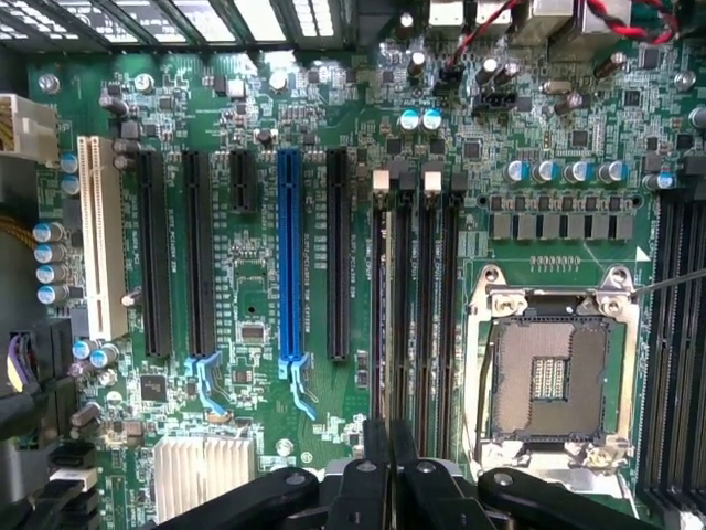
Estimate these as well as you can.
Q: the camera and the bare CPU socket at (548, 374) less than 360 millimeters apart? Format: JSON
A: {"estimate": true}
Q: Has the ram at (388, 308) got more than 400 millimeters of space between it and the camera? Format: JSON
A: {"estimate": false}
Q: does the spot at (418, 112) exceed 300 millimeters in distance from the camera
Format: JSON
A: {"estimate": false}
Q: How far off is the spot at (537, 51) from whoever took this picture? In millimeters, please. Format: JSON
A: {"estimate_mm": 182}
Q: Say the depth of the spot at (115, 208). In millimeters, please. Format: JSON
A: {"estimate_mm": 187}
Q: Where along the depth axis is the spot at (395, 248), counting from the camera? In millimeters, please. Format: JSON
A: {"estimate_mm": 191}
